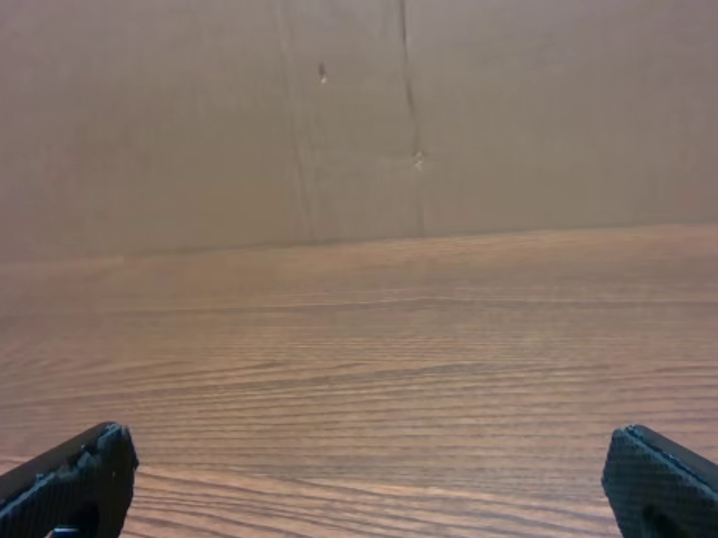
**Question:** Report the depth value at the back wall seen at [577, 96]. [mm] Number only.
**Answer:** 535

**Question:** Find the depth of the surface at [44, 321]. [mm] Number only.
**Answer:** 603

